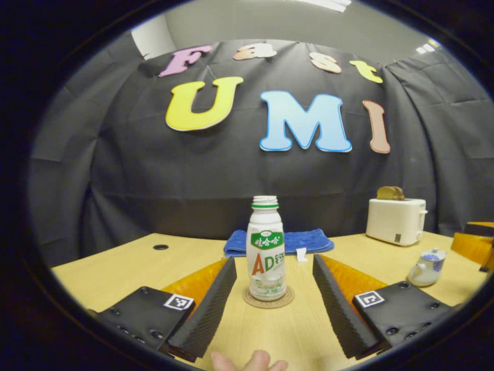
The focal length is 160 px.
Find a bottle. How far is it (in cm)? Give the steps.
Position in the image: (265, 248)
Edge pixels: (246, 249), (285, 248)
Size in the image = sqrt((285 - 246)^2 + (249 - 248)^2) = 39 px
Real size ≈ 5.7 cm
Depth = focal length * real size / size in the image = 160 * 5.7 / 39 = 23.4 cm
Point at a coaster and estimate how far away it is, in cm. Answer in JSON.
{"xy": [268, 299], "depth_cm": 22.1}
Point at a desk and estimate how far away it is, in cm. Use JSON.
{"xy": [187, 260], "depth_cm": 38.8}
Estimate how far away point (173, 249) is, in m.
0.45
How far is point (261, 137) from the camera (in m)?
0.60
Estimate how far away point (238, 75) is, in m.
0.61
